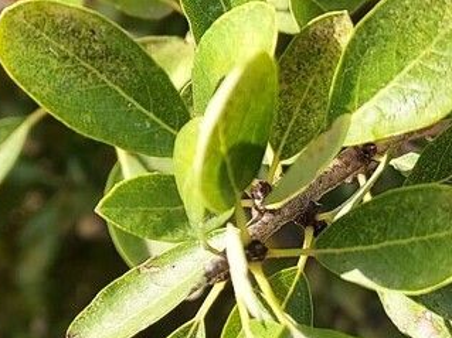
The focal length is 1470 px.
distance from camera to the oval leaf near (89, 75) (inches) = 7.5
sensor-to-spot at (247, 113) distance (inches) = 6.6
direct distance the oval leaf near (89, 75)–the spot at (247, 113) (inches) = 1.2
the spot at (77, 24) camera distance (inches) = 7.4
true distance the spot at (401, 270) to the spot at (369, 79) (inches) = 0.9
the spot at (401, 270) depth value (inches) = 6.9
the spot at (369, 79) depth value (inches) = 7.0
